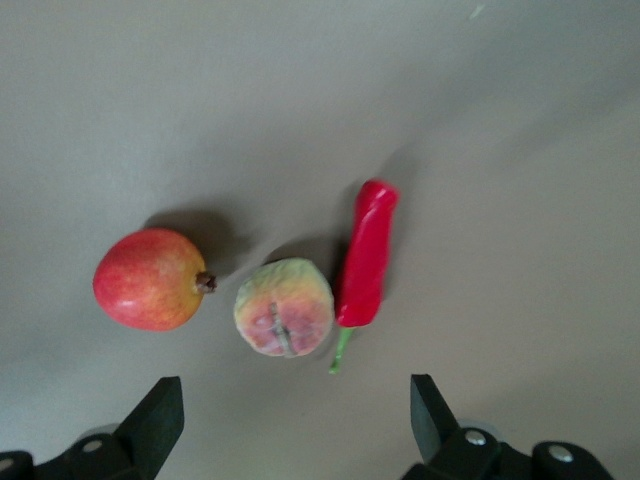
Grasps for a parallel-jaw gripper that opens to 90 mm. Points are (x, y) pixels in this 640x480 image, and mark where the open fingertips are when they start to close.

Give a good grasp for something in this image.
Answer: [[228, 300], [339, 313]]

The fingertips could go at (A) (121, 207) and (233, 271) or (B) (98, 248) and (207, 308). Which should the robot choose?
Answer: B

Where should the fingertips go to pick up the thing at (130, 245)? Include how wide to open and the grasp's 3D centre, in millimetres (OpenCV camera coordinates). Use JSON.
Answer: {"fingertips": [[99, 243], [209, 307]], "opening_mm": 90, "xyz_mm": [-122, 26, 285]}

